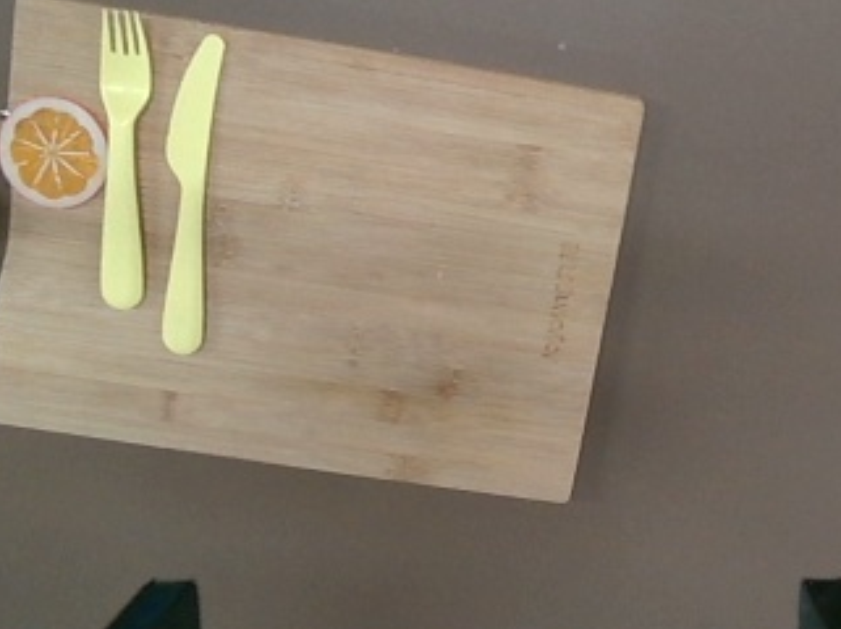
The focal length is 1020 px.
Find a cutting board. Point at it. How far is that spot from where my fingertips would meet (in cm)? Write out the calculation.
Where the fingertips would meet: at (503, 602), depth ≈ 16.4 cm
Cutting board: at (415, 218), depth ≈ 55.0 cm
Ahead = object depth - fingertip depth = 55.0 - 16.4 = 38.6 cm
Right of the fingertips ≈ -7.2 cm
Down from the fingertips ≈ -6.2 cm
Straight-line distance = sqrt(ahead^2 + right^2 + down^2) = sqrt(38.6^2 + (-7.2)^2 + (-6.2)^2) = 39.8 cm
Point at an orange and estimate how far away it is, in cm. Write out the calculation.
Location: (53, 153)
Edges: (52, 98), (52, 205)
Size in the image = 205 - 98 = 107 px
Actual size ≈ 5.7 cm
Distance from the camera = focal length * actual size / size in the image = 1020 * 5.7 / 107 = 54.3 cm
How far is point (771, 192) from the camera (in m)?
0.57
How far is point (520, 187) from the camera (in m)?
0.55
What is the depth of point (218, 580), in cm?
59.9
